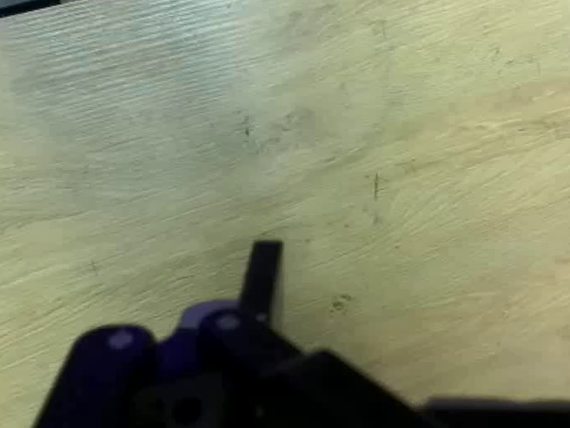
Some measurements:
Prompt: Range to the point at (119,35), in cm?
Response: I'd say 48.1 cm.

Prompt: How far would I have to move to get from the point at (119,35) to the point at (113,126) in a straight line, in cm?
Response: Around 7.1 cm.

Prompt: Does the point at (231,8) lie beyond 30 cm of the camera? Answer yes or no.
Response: yes

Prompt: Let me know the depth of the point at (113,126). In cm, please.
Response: Looks like 48.1 cm.

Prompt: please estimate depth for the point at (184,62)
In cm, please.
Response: Close to 48.8 cm.

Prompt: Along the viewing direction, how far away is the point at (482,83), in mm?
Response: 536 mm.

